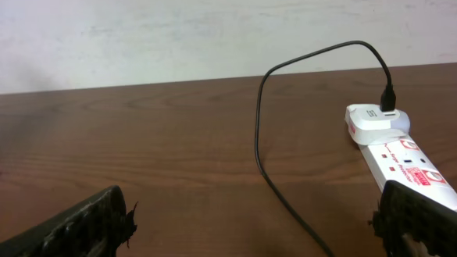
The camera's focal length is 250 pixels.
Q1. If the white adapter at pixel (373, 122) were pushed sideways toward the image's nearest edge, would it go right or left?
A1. Right.

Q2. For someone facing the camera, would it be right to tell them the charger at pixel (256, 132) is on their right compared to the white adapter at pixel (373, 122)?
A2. Yes.

